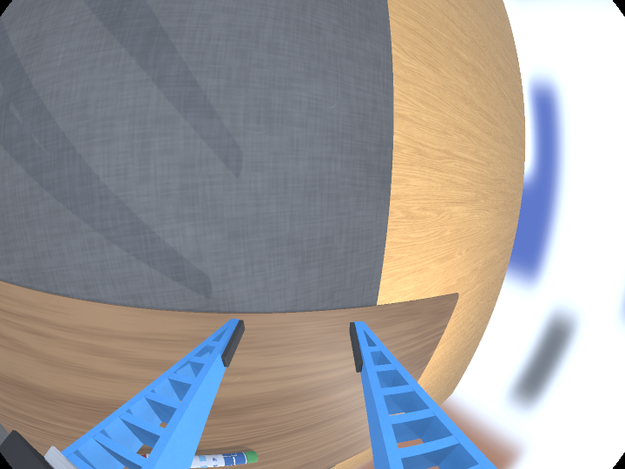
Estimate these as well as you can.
the depth at the marker at (221,459) in cm?
Answer:
12
Can you see whether the spot at (345,120) or the spot at (421,364) is farther from the camera?
Answer:
spot at (421,364)
Depth of the spot at (349,274) minus depth of the spot at (343,71) in cm?
Answer:
4
If I'm looking through this camera, how far away is the spot at (371,227) in cm?
Answer:
14
Looking from the camera, how much further away is the spot at (259,429) than the spot at (296,175) in cm?
Answer:
3
